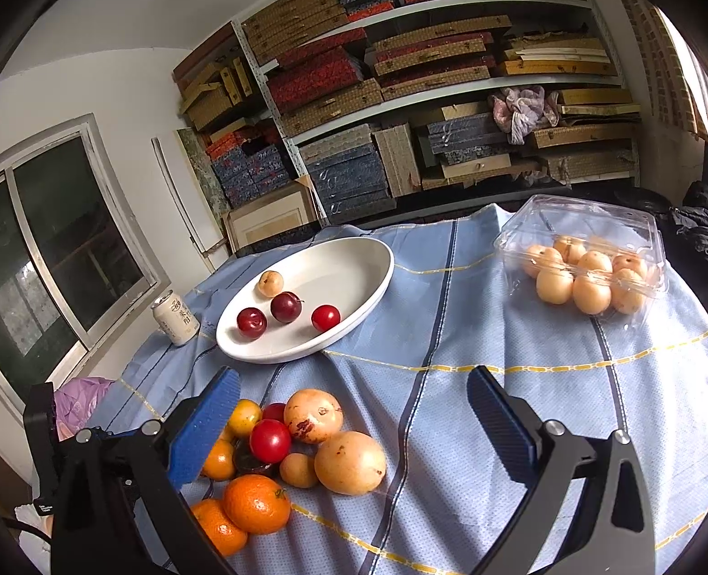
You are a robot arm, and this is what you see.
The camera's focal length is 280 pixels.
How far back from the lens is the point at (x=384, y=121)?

1.28 m

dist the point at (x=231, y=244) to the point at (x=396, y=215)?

1.03 m

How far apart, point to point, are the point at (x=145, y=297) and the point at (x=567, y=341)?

1.67 m

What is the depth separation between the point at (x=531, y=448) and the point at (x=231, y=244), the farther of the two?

1.59 m

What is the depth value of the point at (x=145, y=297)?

1.20 m

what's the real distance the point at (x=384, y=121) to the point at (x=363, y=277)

1.26 m

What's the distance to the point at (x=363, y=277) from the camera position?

0.38 m

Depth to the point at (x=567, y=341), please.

0.18 m

